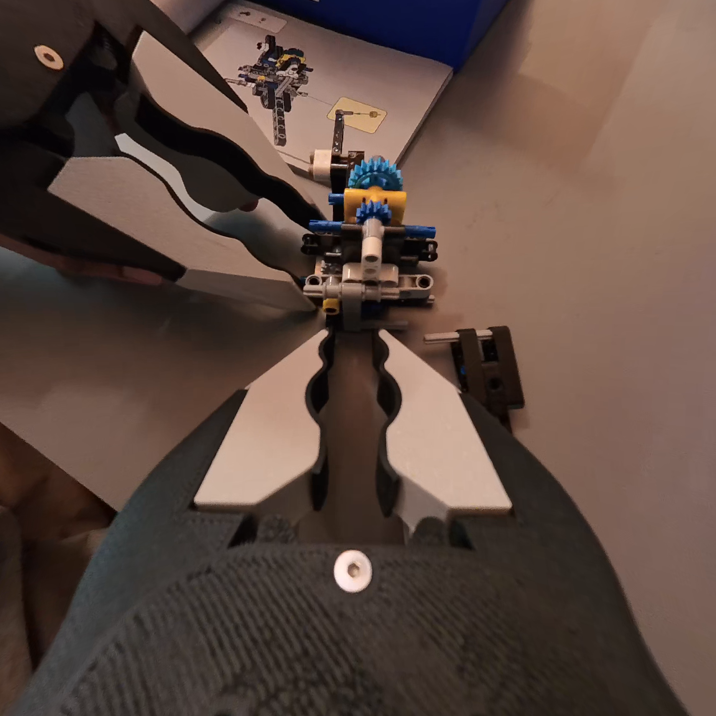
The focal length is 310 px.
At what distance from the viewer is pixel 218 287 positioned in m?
0.127

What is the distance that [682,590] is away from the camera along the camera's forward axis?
128 mm

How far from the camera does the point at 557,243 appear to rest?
178mm

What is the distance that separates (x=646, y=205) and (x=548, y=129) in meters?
0.078

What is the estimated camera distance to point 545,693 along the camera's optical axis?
3.9 cm

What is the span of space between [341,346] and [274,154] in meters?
0.095

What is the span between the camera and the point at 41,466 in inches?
7.86

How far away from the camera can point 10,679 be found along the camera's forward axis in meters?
0.128

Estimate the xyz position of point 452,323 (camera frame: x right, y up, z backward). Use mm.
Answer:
(49, 18, -164)

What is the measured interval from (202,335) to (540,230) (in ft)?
0.654

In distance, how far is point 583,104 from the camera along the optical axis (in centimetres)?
21.1

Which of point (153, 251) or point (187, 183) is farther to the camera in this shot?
point (187, 183)

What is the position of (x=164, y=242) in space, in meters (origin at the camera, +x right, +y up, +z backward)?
(-0.069, 0.041, -0.109)

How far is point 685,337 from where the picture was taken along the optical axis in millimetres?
161

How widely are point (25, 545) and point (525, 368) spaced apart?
0.295 m

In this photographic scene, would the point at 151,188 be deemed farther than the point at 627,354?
No

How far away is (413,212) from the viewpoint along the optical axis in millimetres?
185

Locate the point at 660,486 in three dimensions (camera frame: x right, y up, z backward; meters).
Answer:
(0.135, -0.057, -0.140)

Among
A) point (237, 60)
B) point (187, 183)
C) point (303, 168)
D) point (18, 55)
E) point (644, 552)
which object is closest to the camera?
point (18, 55)

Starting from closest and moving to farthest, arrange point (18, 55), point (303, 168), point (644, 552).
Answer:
point (18, 55) → point (644, 552) → point (303, 168)

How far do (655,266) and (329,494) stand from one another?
0.701 ft

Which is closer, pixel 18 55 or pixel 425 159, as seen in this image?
pixel 18 55

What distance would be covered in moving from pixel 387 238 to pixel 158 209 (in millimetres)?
83
